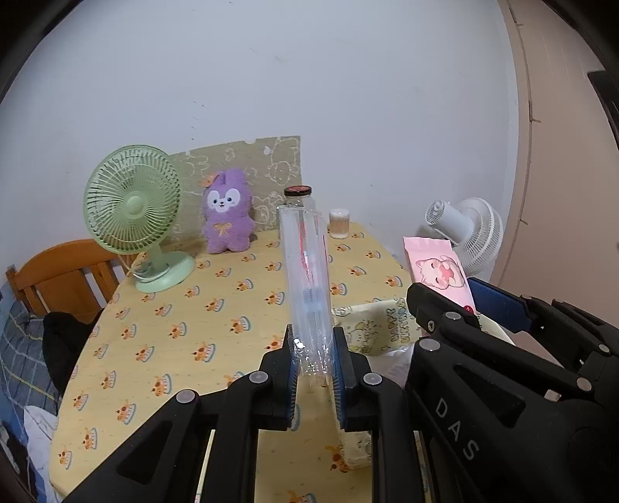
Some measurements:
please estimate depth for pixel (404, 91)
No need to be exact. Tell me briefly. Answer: It's 57 cm away.
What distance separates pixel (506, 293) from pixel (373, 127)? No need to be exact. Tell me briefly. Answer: I get 69 cm.
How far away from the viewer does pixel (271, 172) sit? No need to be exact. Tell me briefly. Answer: That's 63 cm.
